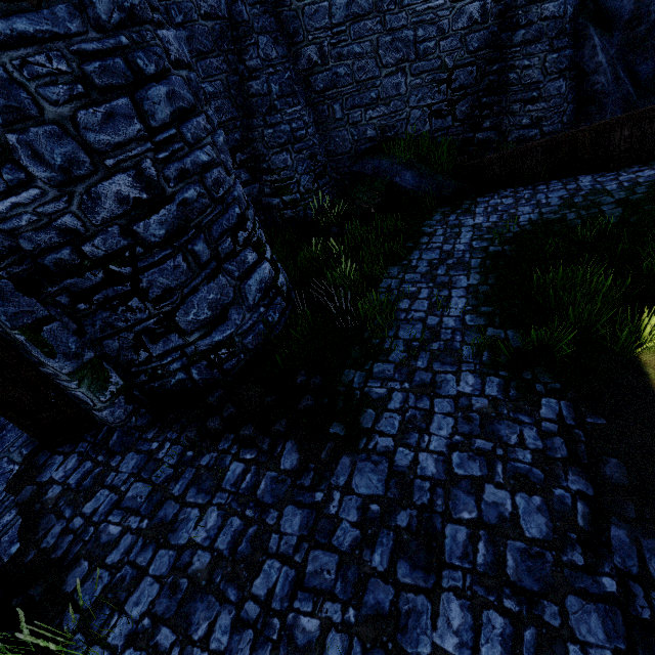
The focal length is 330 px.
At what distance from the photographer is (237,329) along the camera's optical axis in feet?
19.8

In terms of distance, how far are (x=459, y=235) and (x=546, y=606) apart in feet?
23.7

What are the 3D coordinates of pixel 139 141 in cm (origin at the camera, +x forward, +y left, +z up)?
(425, 243, 241)

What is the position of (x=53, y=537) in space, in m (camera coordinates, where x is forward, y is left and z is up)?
(4.23, 3.54, -2.72)

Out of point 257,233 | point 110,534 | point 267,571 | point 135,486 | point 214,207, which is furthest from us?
point 257,233

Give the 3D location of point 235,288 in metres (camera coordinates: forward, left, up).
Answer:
(6.05, 1.69, 0.73)

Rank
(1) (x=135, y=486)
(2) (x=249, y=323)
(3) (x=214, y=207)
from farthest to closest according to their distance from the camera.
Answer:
(2) (x=249, y=323)
(3) (x=214, y=207)
(1) (x=135, y=486)

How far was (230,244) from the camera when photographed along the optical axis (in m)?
5.86

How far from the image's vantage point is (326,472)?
4125 millimetres

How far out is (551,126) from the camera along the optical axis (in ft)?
34.1

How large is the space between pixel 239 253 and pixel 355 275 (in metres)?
2.55

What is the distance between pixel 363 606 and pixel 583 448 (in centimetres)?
297

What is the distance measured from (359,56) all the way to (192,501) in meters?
12.2

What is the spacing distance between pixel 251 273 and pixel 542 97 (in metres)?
10.7

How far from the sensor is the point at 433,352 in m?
5.34

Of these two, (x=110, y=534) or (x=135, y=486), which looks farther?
(x=135, y=486)

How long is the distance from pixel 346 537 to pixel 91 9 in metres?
6.50

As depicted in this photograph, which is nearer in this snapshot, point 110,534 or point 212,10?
point 110,534

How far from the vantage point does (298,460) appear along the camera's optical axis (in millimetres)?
4312

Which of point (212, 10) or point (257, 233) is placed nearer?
point (257, 233)

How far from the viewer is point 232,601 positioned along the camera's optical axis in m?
3.34

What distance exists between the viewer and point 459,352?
206 inches

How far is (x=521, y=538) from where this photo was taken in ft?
10.4
